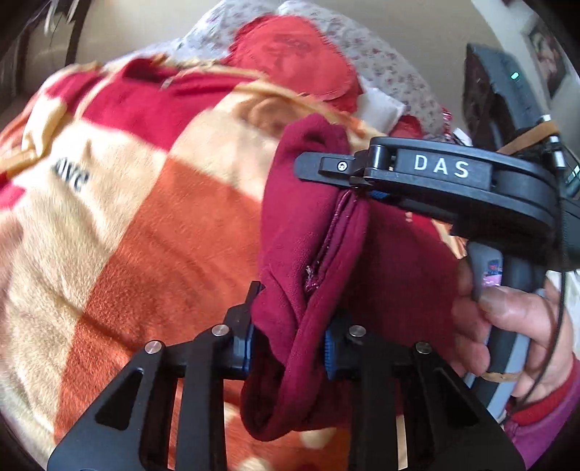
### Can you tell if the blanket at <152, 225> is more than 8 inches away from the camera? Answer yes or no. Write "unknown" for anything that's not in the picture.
No

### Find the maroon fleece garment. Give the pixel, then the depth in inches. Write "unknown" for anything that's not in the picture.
<304, 253>, 3.8 inches

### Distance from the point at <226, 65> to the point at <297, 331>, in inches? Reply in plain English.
Around 26.2 inches, point to point.

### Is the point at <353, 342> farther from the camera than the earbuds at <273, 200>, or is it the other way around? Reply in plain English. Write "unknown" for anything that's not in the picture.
unknown

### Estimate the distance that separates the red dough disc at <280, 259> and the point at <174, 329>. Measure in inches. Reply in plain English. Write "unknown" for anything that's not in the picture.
unknown

